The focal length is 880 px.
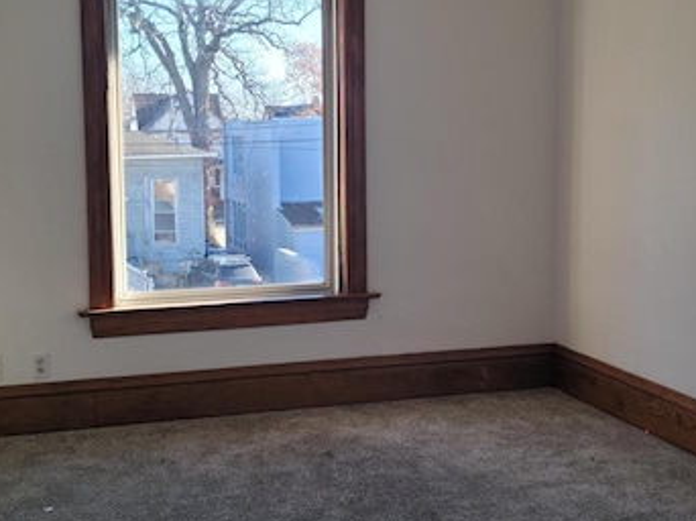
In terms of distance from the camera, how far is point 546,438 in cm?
393

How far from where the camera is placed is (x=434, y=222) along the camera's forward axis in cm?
453

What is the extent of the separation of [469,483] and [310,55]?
218cm

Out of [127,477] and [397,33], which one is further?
[397,33]

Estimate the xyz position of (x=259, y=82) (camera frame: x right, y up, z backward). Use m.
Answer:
(-0.43, 0.88, -4.27)

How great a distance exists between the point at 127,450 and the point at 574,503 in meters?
1.87

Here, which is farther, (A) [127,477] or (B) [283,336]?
(B) [283,336]

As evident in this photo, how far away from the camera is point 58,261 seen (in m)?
4.05

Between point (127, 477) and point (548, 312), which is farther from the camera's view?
point (548, 312)

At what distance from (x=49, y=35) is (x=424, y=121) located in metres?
1.84

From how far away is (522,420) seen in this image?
13.8ft

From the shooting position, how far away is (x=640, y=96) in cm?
396

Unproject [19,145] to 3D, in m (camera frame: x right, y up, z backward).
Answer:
(-1.48, 0.52, -3.94)

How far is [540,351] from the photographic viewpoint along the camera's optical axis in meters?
4.72

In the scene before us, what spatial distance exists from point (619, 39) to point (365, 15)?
4.01 feet

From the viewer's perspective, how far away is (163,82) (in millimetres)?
4152

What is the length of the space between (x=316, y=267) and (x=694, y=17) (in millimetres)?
2106

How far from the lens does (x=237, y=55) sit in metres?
4.23

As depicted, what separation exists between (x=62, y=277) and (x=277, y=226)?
3.45ft

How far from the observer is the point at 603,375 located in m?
4.31

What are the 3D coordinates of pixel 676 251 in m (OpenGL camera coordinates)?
(1.41, 0.04, -3.78)
